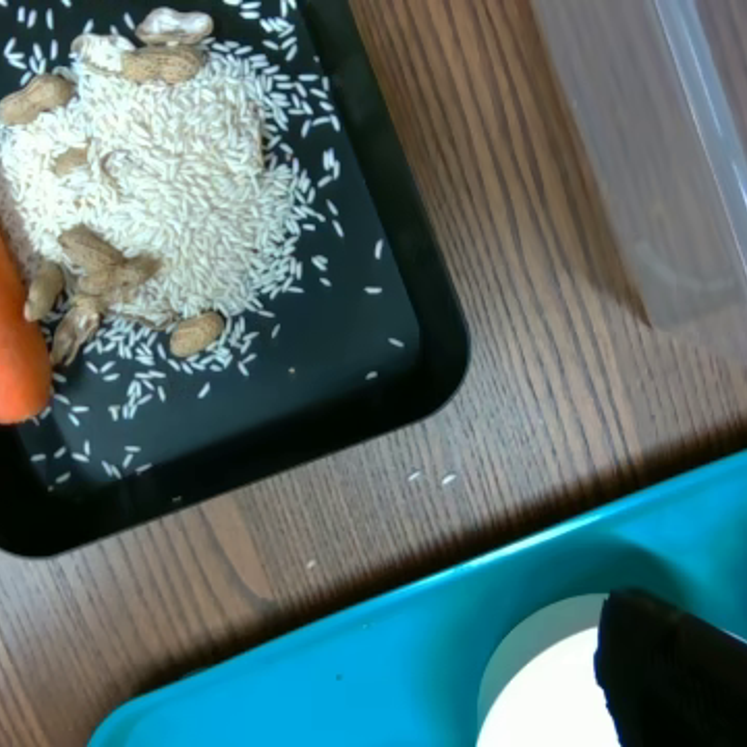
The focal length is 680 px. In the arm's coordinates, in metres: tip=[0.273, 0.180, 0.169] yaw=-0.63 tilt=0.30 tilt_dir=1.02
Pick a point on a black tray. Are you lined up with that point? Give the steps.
Black tray: at (293, 413)
Where the gripper would land: (288, 394)
Error right in the picture ~ 0.002 m
Error up in the picture ~ -0.008 m
Picture right, in the arm's axes = (cos(yaw), sin(yaw)) = (cos(-0.63), sin(-0.63)) = (0.808, -0.589)
Picture up, in the arm's axes = (-sin(yaw), cos(yaw)) = (0.589, 0.808)
Move = error right * picture right + error up * picture up = 0.002 * (0.808, -0.589) + (-0.008) * (0.589, 0.808) = (-0.003, -0.008) m
Target = tip + move = (0.273, 0.180) + (-0.003, -0.008) = (0.270, 0.172) m
Length of the move = sqrt((-0.003)**2 + (-0.008)**2) = 0.009 m
Lined up (within 0.02 m)? 0.009 < 0.02, so yes
